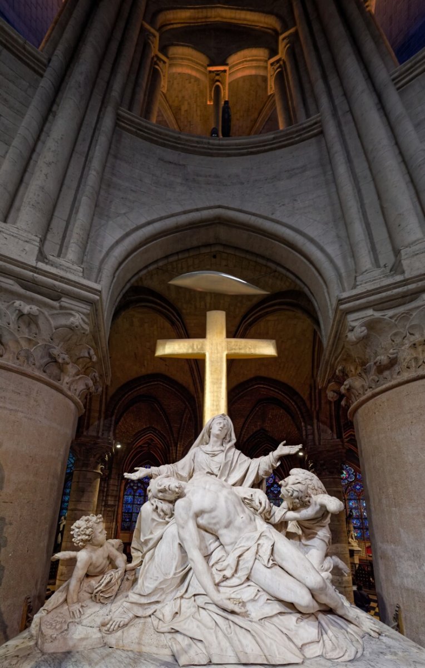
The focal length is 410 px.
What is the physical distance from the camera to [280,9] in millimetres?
10016

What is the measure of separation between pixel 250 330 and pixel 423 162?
595 centimetres

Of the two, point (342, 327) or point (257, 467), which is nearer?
point (257, 467)

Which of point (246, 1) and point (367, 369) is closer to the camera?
point (367, 369)

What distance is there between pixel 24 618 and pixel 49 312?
2778 millimetres

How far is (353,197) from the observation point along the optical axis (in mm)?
5668

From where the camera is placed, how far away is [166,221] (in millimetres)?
6297

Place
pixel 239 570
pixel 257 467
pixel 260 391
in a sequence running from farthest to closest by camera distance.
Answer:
pixel 260 391 > pixel 257 467 > pixel 239 570

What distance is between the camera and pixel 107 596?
2.65m

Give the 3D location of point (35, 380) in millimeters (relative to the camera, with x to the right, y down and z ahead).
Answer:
(-1768, 465, 4105)

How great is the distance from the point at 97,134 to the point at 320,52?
461cm

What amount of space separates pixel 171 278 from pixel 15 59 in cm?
457

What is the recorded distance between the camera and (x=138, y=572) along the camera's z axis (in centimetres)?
287

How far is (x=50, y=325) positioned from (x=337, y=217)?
4297 mm

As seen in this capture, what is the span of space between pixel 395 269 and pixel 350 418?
192cm

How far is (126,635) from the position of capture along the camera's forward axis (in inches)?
80.5

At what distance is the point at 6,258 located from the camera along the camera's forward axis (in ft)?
13.3

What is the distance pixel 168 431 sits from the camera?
15.5 metres

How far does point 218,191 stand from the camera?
6.95 metres

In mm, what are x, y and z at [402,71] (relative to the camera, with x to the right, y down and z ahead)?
(2946, -4068, 6359)

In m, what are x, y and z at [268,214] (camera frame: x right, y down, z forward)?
(0.89, -1.89, 6.51)

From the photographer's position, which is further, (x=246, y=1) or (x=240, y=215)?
(x=246, y=1)

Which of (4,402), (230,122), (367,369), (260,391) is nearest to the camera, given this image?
(4,402)
